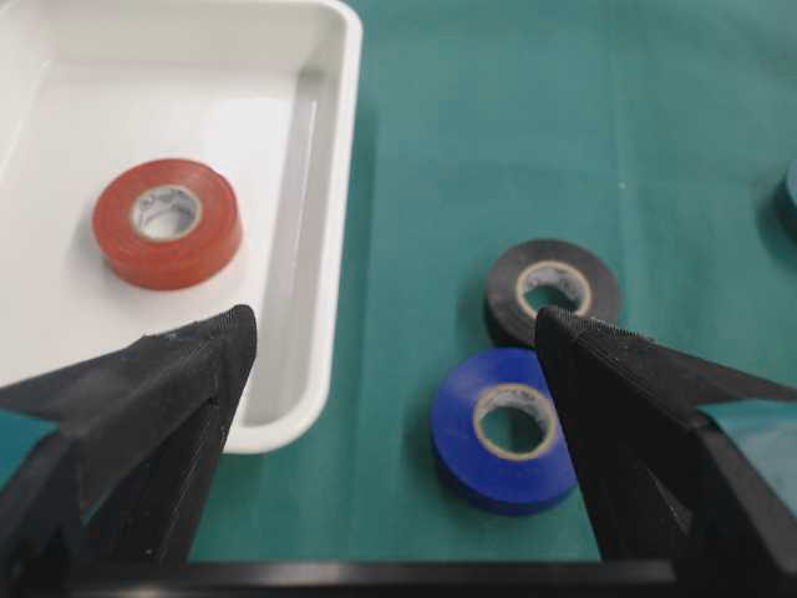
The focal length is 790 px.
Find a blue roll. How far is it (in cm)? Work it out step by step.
Location: (504, 482)
Edges: (472, 357), (520, 513)
Span in the image = √((520 − 472)² + (513 − 357)²) = 163 px
True span ≈ 7.4 cm
Depth = focal length × true span / span in the image = 790 × 7.4 / 163 = 35.9 cm
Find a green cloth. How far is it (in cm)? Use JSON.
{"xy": [624, 130], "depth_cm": 48.5}
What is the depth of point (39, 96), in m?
0.489
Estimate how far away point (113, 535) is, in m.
0.125
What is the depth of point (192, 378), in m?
0.128
